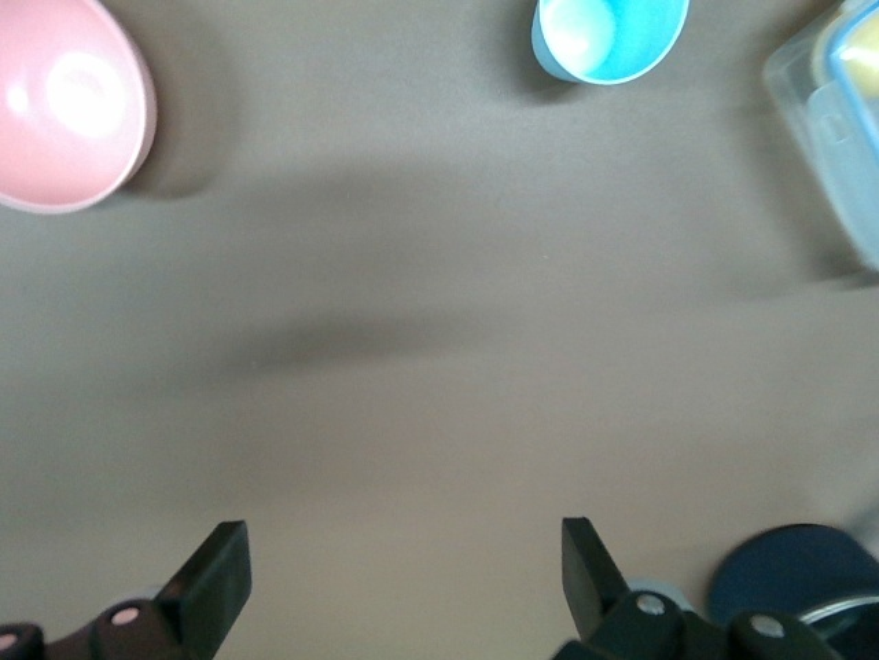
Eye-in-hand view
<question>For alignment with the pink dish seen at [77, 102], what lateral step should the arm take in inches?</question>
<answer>9.0 inches left, roughly.</answer>
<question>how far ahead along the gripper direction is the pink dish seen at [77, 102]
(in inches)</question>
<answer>About 8.3 inches.</answer>
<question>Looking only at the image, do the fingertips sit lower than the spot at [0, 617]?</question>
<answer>No.</answer>
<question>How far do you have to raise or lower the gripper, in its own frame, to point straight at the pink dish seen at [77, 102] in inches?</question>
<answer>Target offset 7.4 inches up.</answer>
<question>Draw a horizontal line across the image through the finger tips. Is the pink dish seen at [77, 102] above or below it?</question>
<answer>In the image, the pink dish seen at [77, 102] is above the finger tips.</answer>
